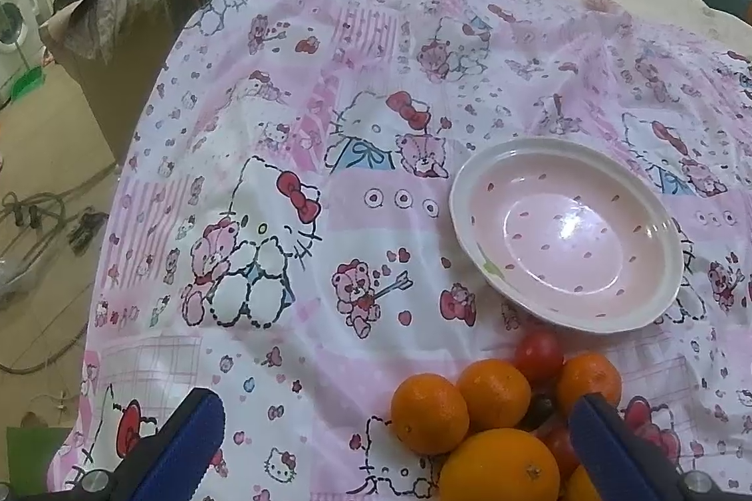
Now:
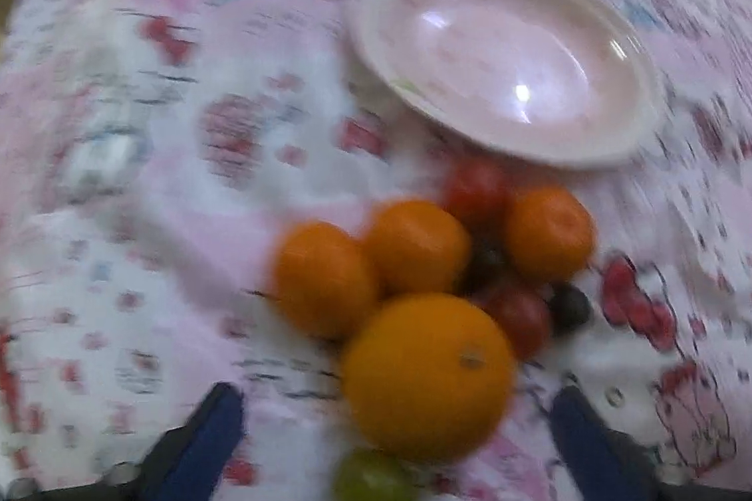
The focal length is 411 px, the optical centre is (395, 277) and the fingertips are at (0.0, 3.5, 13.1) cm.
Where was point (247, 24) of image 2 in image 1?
[364, 195]
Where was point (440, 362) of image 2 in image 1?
[511, 473]
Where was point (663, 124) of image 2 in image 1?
[682, 287]
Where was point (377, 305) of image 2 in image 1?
[468, 435]
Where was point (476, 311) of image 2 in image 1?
[536, 441]
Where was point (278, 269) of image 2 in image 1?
[393, 403]
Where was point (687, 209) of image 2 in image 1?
[695, 359]
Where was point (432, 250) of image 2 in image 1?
[508, 399]
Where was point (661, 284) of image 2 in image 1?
[670, 419]
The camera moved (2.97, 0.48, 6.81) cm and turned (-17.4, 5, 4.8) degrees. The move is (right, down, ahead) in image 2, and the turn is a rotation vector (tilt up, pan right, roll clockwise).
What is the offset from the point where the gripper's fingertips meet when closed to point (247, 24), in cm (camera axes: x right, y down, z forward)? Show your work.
In image 1: (364, 195)
Lens distortion: too large to triangulate
Depth by eye: about 19.7 cm
Right of the camera: about -8.7 cm
Down from the camera: about -14.9 cm
Offset = (right, down, depth) - fingertips = (-8.7, -14.9, 19.7) - (0.0, 3.5, 13.1) = (-8.7, -18.4, 6.6) cm
If I closed now, would that point be between the fingertips? no
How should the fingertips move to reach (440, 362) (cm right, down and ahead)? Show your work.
In image 1: (511, 473)
Lens distortion: too large to triangulate
Depth by eye: about 12.4 cm
Right of the camera = (x - centre x) * depth / focal length = (440 - 395) * 12.4 / 411 = 1.4 cm
Down from the camera = (y - centre y) * depth / focal length = (362 - 277) * 12.4 / 411 = 2.6 cm
Offset = (right, down, depth) - fingertips = (1.4, 2.6, 12.4) - (0.0, 3.5, 13.1) = (1.4, -0.9, -0.7) cm
If I closed now, would that point be between the fingertips? maybe
